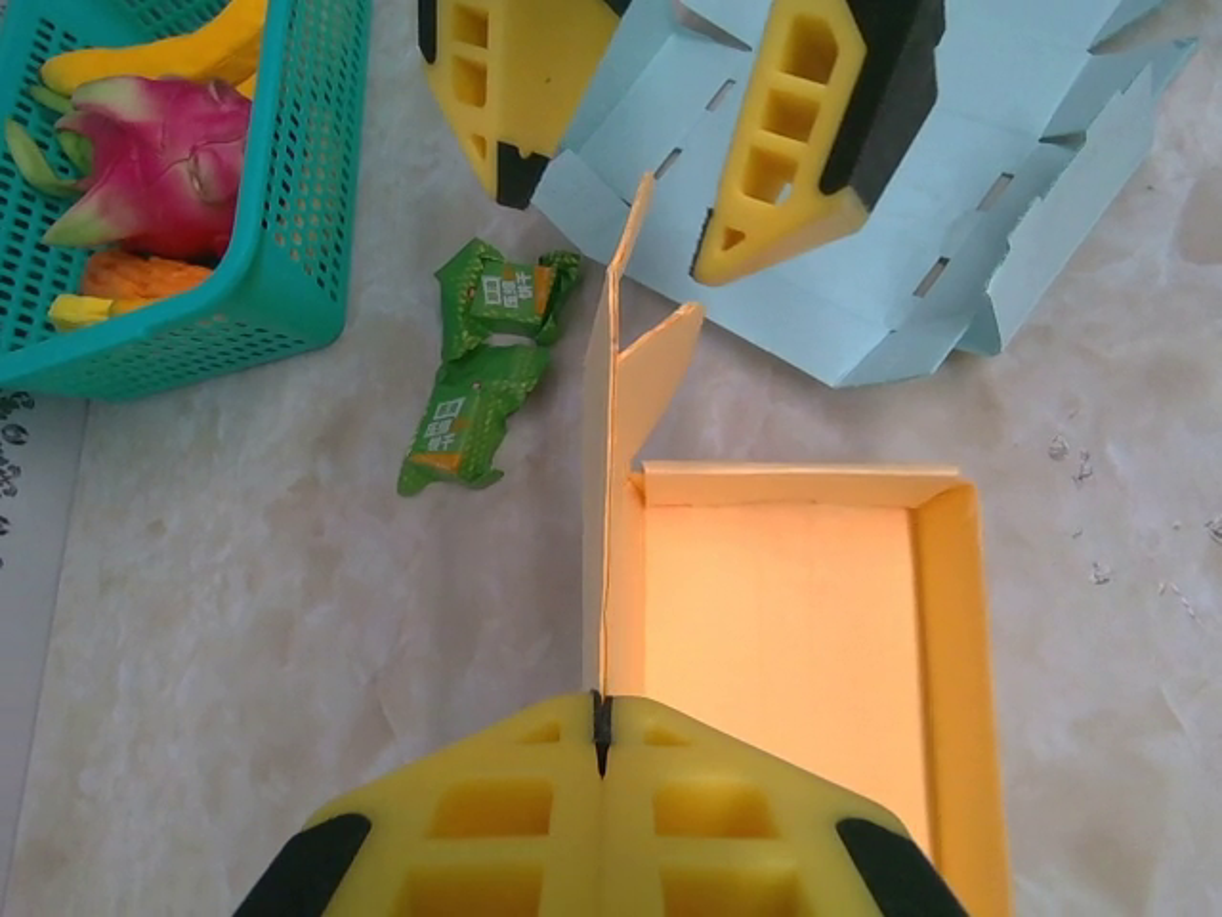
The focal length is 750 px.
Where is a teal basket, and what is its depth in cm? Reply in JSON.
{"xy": [273, 304], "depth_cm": 37.5}
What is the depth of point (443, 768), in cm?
7.2
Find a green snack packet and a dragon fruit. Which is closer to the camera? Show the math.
Green snack packet: at (485, 386), depth ≈ 36.3 cm
Dragon fruit: at (167, 138), depth ≈ 40.2 cm
Compare the depths: 36.3 < 40.2
Answer: green snack packet
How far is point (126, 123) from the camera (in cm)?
39.9
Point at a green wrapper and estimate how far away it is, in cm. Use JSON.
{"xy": [493, 295], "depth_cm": 37.5}
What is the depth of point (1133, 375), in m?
0.269
